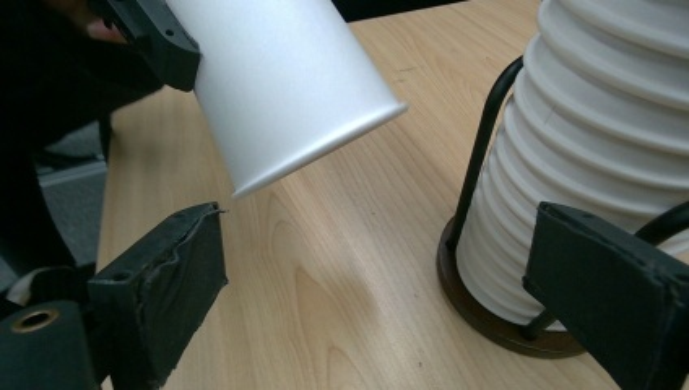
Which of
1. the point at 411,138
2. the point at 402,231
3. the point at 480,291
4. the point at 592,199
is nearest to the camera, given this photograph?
the point at 592,199

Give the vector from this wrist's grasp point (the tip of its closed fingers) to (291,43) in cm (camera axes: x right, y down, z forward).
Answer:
(-2.7, -5.9, 0.9)

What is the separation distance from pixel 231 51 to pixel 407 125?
0.232 meters

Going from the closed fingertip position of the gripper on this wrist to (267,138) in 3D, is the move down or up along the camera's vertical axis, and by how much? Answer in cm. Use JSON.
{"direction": "up", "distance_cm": 2.6}

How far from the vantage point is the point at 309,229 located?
0.831 feet

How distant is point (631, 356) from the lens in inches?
2.42

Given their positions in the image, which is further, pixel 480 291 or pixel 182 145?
pixel 182 145

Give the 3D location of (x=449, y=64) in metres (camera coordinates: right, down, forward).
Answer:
(0.122, -0.151, 0.409)

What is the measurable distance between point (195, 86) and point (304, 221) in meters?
0.139

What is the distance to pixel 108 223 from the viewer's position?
0.260 metres

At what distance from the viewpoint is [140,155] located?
0.313m

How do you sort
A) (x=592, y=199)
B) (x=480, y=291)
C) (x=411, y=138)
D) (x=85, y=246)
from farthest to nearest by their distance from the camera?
(x=85, y=246)
(x=411, y=138)
(x=480, y=291)
(x=592, y=199)

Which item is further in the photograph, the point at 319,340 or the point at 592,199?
the point at 319,340

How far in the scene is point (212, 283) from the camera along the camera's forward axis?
0.083m

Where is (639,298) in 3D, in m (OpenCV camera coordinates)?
(0.051, 0.018, 0.060)

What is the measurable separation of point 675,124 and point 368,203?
0.188m

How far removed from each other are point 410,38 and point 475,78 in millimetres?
118

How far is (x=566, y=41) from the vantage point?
0.109 m

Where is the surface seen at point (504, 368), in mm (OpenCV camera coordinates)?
(86, 93, 188)

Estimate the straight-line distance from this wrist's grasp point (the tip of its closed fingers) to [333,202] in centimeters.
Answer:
15.9

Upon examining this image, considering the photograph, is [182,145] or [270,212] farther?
[182,145]

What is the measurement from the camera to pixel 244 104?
12.4 centimetres

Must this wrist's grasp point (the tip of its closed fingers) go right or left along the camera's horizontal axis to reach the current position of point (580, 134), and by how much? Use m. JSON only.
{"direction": "right", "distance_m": 0.067}

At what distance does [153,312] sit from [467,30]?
1.686 feet

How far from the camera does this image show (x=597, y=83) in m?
0.103

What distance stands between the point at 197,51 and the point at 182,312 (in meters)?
0.096

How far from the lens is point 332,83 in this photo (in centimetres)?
12.1
